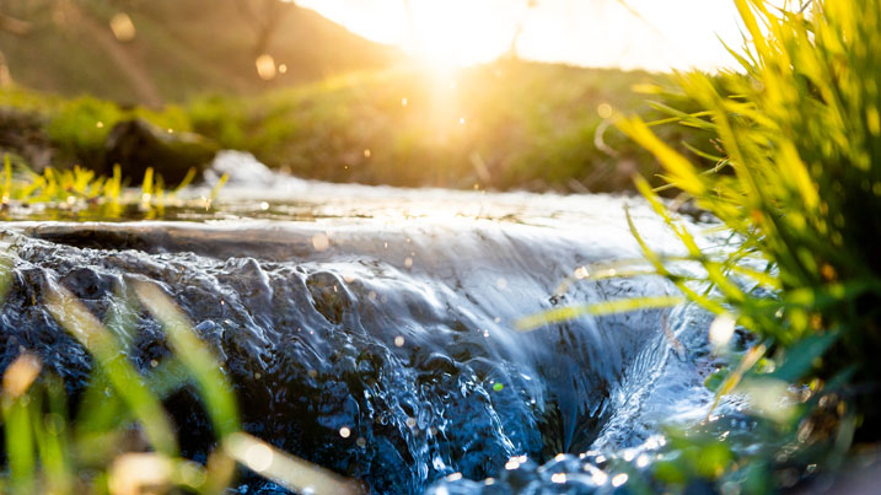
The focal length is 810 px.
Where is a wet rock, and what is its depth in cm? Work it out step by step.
Location: (156, 151)
Edges: (105, 146), (213, 157)
Span in pixels = √((213 - 105)² + (157 - 146)²) = 109 px
Actual span ≈ 29.0 cm
Distance from the camera = focal length × actual span / span in pixels = 810 × 29.0 / 109 = 215.5 cm
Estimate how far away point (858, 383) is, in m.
0.708
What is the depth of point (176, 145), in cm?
217.0
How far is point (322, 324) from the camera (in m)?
0.877
